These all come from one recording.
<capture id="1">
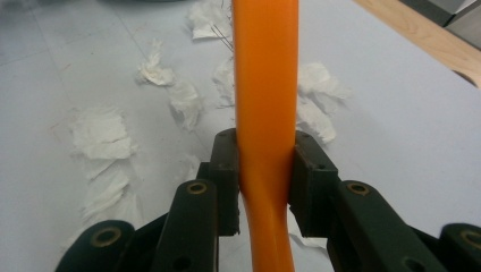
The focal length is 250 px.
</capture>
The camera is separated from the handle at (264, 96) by 0.08 m.
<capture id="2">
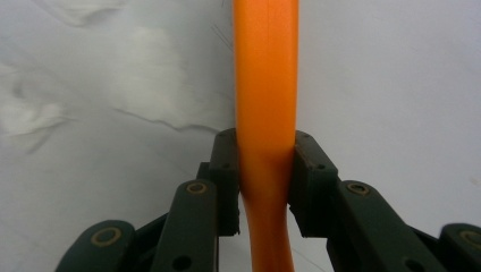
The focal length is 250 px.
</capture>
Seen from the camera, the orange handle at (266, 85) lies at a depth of 0.08 m.
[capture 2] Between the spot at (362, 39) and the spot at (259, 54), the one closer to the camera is the spot at (259, 54).
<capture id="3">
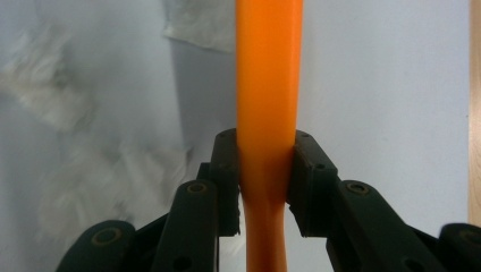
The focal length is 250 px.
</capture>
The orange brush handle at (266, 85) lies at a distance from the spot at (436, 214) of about 0.22 m.
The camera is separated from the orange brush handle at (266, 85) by 0.08 m.
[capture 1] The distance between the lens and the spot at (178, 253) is 0.05 m.
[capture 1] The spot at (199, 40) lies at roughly 0.30 m from the camera.
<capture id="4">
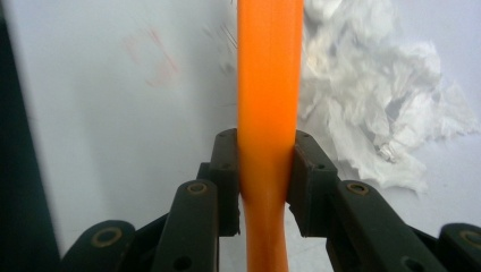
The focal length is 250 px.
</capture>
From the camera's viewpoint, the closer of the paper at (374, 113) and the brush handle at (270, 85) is the brush handle.
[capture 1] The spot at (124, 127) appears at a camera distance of 0.24 m.
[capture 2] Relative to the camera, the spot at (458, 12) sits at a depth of 0.17 m.
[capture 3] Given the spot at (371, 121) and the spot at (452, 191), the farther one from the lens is the spot at (452, 191).
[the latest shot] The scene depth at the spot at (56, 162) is 0.18 m.
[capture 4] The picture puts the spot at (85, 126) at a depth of 0.19 m.
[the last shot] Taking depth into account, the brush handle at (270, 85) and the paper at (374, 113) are 0.13 m apart.
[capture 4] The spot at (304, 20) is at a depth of 0.20 m.
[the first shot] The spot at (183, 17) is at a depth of 0.33 m.
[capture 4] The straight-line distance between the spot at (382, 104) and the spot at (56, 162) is 0.25 m.
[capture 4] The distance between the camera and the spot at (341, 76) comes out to 0.19 m.
